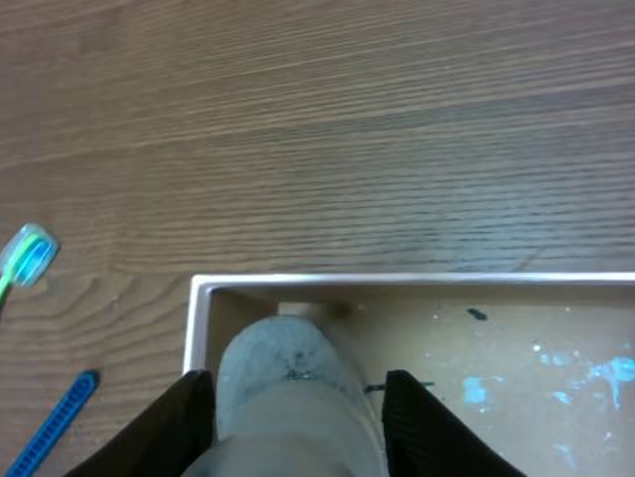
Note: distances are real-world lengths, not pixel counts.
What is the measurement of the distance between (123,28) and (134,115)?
0.079 meters

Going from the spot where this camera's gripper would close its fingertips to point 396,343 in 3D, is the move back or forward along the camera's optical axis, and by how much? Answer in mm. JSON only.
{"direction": "forward", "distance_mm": 135}

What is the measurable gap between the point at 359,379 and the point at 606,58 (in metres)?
0.220

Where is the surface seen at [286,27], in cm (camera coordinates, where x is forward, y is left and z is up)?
(29.1, 2.2, 14.4)

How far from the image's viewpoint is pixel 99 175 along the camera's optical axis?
0.293m

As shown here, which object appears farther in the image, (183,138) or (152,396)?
(183,138)

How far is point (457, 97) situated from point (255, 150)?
125mm

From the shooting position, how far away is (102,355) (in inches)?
10.26

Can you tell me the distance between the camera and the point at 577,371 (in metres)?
0.213

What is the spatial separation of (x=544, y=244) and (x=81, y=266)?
0.920 feet

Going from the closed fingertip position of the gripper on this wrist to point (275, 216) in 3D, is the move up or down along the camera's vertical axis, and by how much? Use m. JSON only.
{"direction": "up", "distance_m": 0.048}

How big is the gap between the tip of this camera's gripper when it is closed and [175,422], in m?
0.030

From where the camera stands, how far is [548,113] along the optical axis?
24.1 cm

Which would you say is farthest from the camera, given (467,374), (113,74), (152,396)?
(113,74)

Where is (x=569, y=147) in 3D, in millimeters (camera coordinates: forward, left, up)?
(235, -133, 48)

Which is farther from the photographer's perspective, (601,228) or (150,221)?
(150,221)

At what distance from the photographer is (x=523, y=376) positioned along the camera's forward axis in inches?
8.52

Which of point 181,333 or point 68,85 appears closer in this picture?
point 181,333

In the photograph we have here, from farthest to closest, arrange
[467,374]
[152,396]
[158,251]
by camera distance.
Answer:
[158,251], [152,396], [467,374]

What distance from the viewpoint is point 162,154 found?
287mm

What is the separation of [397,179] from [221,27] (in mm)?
172

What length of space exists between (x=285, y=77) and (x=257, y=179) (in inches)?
2.84

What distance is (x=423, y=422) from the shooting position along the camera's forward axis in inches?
2.74

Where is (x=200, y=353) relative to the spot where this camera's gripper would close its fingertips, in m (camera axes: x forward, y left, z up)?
(0.053, 0.035, -0.005)

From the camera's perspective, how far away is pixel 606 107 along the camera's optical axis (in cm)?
23.6

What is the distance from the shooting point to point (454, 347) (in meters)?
0.225

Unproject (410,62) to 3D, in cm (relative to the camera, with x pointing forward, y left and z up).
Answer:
(26.5, -5.6, 10.7)
